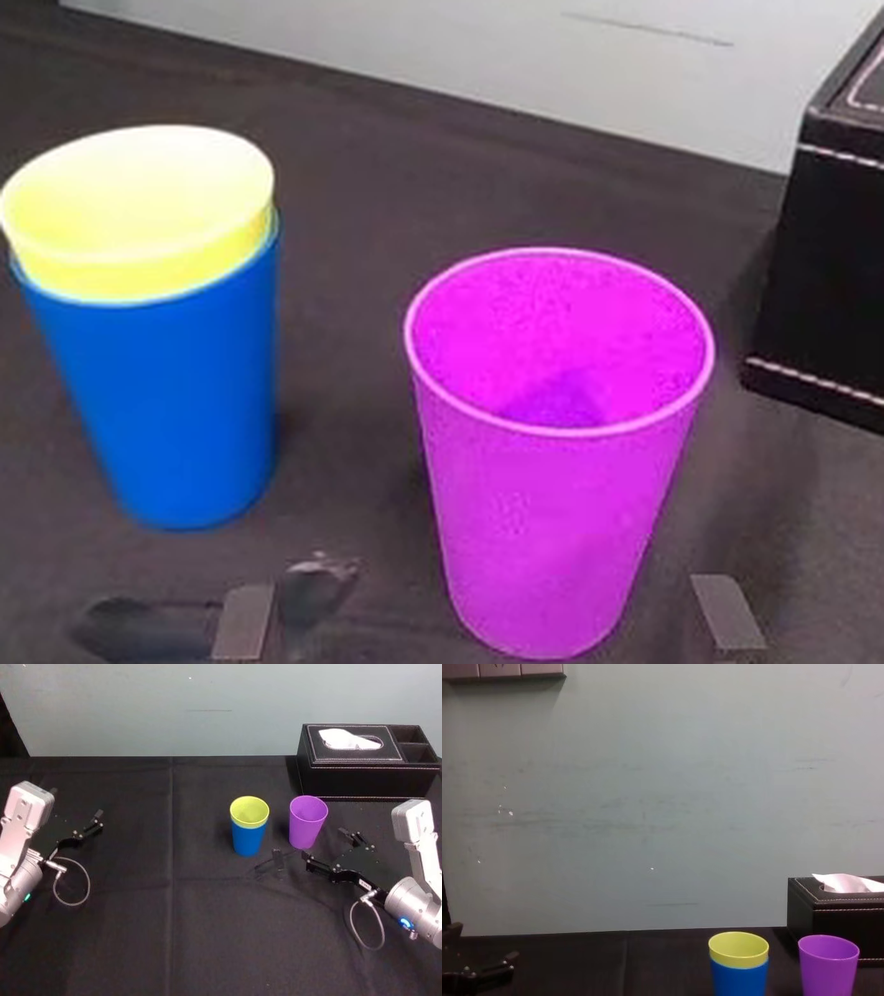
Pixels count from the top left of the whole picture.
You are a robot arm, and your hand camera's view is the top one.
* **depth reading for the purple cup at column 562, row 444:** 184mm
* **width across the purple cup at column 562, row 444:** 55mm
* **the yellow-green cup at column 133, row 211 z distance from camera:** 259mm
